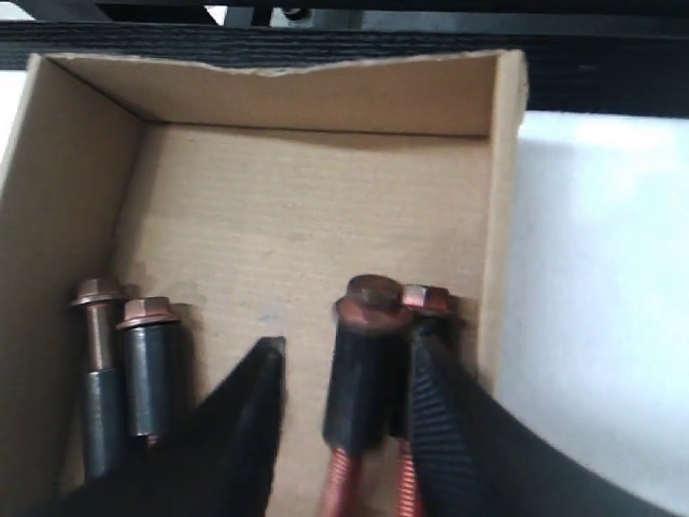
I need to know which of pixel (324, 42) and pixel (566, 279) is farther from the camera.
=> Pixel (324, 42)
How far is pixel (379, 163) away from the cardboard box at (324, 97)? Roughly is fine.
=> 3 centimetres
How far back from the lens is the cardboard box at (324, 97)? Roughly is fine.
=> 17 centimetres
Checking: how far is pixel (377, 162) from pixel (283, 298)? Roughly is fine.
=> 6 centimetres
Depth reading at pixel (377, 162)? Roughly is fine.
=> 18 centimetres
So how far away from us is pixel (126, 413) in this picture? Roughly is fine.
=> 17 centimetres
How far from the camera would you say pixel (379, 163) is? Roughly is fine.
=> 18 centimetres
